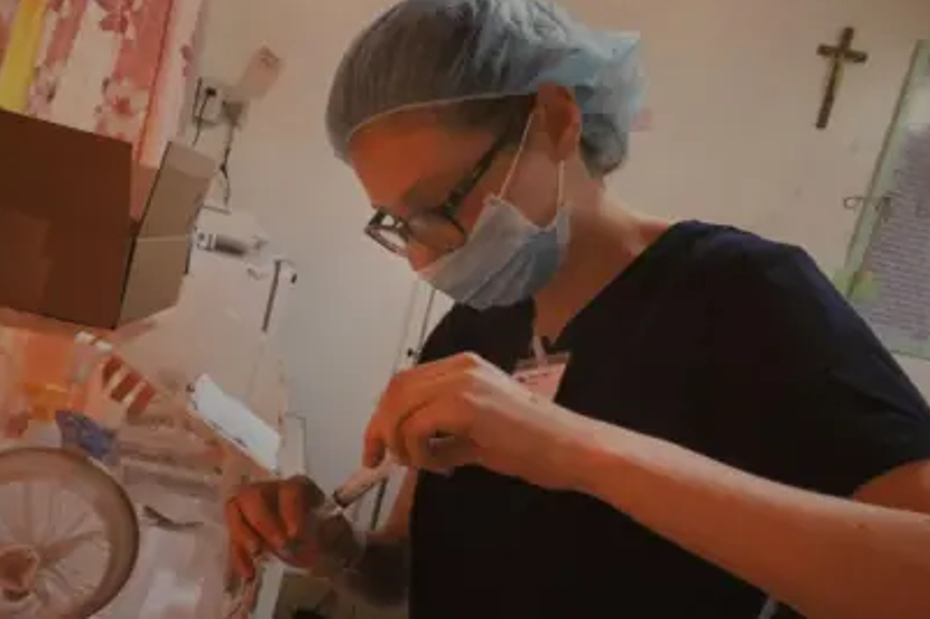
What's the real length of the wooden cross, longest dimension? Give it in m. Round it. Digits only. Answer: 0.2
Tell me the distance between the camera and the blue face mask. Give it in m. Round it. Digits only. Answer: 1.3
